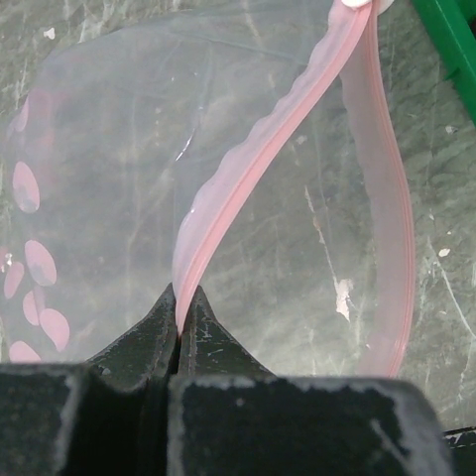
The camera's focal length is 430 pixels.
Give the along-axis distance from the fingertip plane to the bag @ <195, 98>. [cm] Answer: The bag @ <195, 98>: 24.9 cm.
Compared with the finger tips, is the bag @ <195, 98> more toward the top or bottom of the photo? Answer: The bag @ <195, 98> is nearer the top of the photo than the finger tips.
